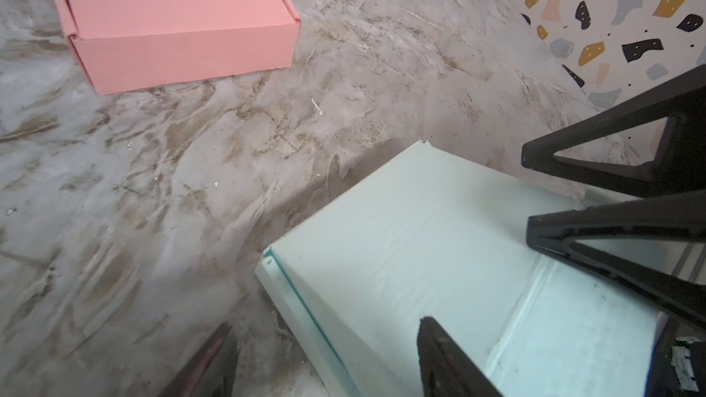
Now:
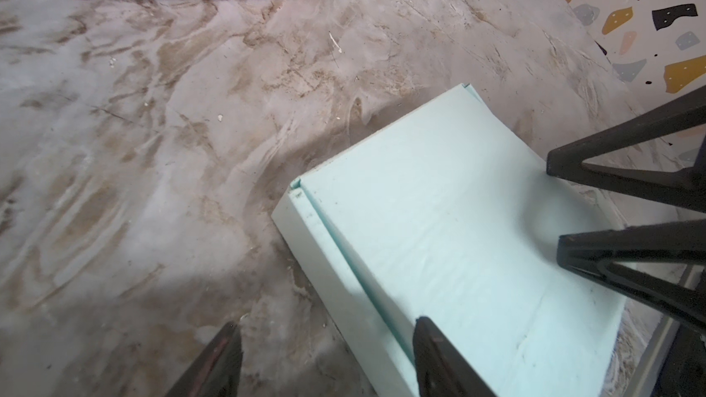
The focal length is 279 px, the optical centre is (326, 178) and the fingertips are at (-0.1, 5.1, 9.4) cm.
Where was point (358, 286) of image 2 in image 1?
[318, 334]
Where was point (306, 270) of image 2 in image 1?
[284, 316]
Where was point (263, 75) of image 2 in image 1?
[253, 143]
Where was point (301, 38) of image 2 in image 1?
[286, 105]
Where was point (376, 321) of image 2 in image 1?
[335, 362]
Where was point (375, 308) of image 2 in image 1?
[333, 352]
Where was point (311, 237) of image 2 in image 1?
[280, 296]
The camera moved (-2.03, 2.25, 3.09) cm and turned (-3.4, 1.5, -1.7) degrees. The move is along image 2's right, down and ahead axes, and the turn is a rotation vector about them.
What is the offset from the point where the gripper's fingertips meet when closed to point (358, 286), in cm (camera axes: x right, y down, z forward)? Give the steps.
Same point in image 1: (318, 334)
Lens distortion: small
With the camera's turn undone = (318, 334) rotated by (3.4, -1.5, 1.7) degrees = (307, 313)
Disparity in x = 307 - 358 = -51 px
Pixels from centre = 307 - 326 = -19 px
Depth = (focal length * move right - pixels from centre * move ahead) / disparity = (279 * (-2.03) - (-19) * 3.09) / (-51) = (-566.37 - (-58.71)) / (-51) = -507.66 / (-51) = 10.0 cm
Right of the camera ~ 1.1 cm
Down from the camera ~ 3.6 cm
From the fingertips = (right, down, depth) - fingertips = (1.1, 3.6, 10.0) - (-0.1, 5.1, 9.4) = (1.2, -1.5, 0.6) cm
Between the fingers? maybe
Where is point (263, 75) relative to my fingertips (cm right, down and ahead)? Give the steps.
Same point in image 1: (253, 143)
Lens distortion: small, but non-square pixels can throw off triangulation
Estimated depth ~ 18.0 cm
Right of the camera ~ -4.1 cm
Down from the camera ~ -6.2 cm
From the fingertips = (right, down, depth) - fingertips = (-4.1, -6.2, 18.0) - (-0.1, 5.1, 9.4) = (-4.0, -11.3, 8.6) cm
Between the fingers? no
